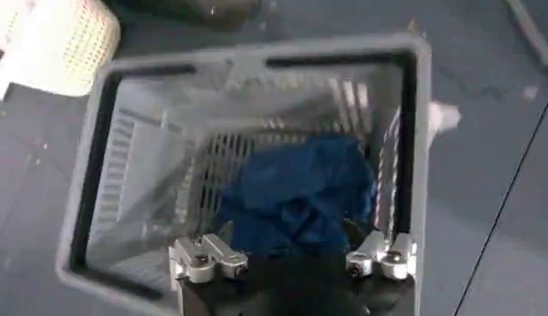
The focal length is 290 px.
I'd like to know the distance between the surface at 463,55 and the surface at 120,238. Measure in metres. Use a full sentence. distance from the surface at 463,55 to the surface at 120,238 is roughly 0.658 m
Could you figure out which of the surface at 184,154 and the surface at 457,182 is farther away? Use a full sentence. In terms of distance to the camera, between the surface at 184,154 and the surface at 457,182 the larger belongs to the surface at 184,154.
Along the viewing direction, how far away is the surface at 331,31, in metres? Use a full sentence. The surface at 331,31 is at a depth of 0.599 m.
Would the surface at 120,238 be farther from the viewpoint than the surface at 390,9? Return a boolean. false
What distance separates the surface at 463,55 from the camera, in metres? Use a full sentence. The photo places the surface at 463,55 at a depth of 0.501 m.
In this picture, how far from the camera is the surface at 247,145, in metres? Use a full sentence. From the viewpoint of this photo, the surface at 247,145 is 0.580 m away.
